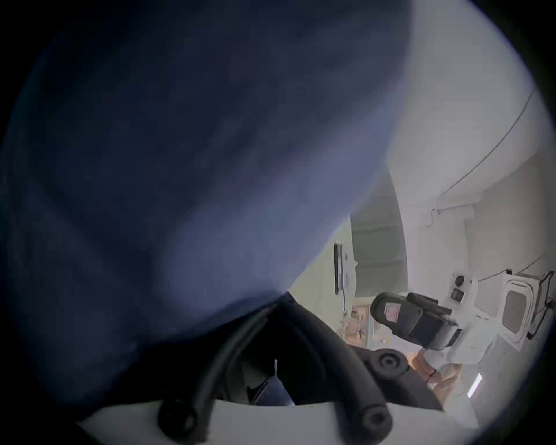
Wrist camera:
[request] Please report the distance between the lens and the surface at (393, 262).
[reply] 637 mm.
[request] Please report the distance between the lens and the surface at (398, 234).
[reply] 649 mm.
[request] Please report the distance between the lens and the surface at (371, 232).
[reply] 701 mm.
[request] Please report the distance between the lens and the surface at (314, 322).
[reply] 71 mm.
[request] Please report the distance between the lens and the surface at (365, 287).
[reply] 667 mm.
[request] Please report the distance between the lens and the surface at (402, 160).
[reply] 1454 mm.
